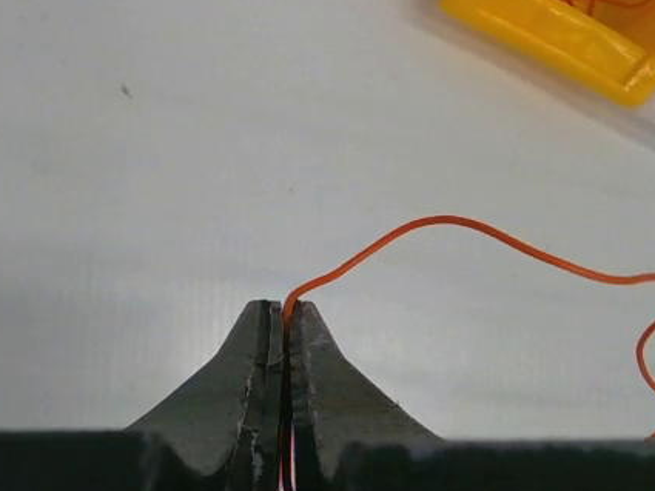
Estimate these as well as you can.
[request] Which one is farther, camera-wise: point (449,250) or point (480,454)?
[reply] point (449,250)
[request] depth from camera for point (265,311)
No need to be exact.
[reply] 13 centimetres
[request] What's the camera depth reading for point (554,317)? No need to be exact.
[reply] 36 centimetres
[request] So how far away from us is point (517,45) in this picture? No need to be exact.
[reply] 34 centimetres
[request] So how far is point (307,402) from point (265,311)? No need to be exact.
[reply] 5 centimetres
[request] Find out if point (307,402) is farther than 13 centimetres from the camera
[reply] no
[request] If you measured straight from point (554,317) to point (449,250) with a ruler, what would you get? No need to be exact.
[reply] 7 centimetres
